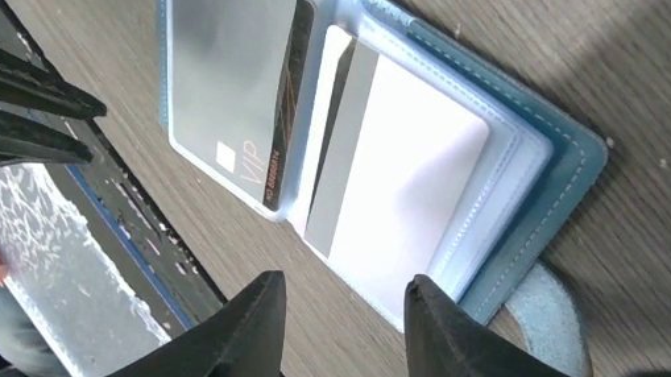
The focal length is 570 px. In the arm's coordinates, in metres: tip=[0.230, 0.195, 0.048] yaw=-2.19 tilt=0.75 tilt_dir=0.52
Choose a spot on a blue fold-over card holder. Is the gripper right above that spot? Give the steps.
Blue fold-over card holder: at (303, 66)
Where the gripper would land: (412, 230)
Offset right in the picture ≈ -0.036 m
Offset up in the picture ≈ 0.043 m
Picture right, in the arm's axes = (cos(yaw), sin(yaw)) = (cos(-2.19), sin(-2.19)) = (-0.580, -0.814)
Picture up, in the arm's axes = (-sin(yaw), cos(yaw)) = (0.814, -0.580)
Move = offset right × picture right + offset up × picture up = -0.036 × (-0.580, -0.814) + 0.043 × (0.814, -0.580) = (0.056, 0.004) m
Goal = tip + move = (0.230, 0.195) + (0.056, 0.004) = (0.286, 0.199) m
Distance to move = √(0.056² + 0.004²) = 0.056 m
Lined up (within 0.02 m)? 0.056 ≥ 0.02, so no
